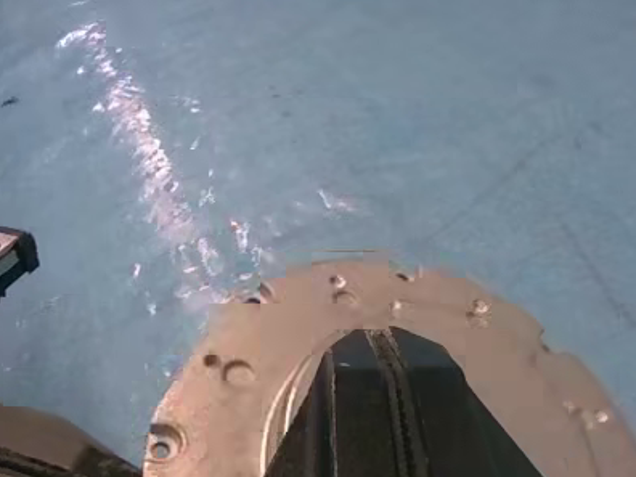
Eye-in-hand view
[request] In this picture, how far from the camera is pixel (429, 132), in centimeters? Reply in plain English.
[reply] Looking through the camera, pixel (429, 132) is about 28.4 cm away.
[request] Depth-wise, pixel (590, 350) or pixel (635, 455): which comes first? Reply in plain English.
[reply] Looking at pixel (590, 350) and pixel (635, 455), what sits nearer the lens is pixel (635, 455).
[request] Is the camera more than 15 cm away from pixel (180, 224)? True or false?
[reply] true
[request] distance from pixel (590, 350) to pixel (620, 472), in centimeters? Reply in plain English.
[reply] Measured in 3D, the distance from pixel (590, 350) to pixel (620, 472) is 10.7 cm.
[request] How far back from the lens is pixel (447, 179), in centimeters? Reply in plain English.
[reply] The camera sees pixel (447, 179) at a depth of 26.3 cm.
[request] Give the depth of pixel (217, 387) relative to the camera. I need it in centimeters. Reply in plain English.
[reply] From where the picture was taken, pixel (217, 387) is about 10.3 cm away.
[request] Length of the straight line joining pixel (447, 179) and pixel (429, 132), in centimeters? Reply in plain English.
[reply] As the crow flies, pixel (447, 179) to pixel (429, 132) is 3.0 cm.
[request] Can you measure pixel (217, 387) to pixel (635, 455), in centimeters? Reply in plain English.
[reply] The direct distance between pixel (217, 387) and pixel (635, 455) works out to 6.8 cm.
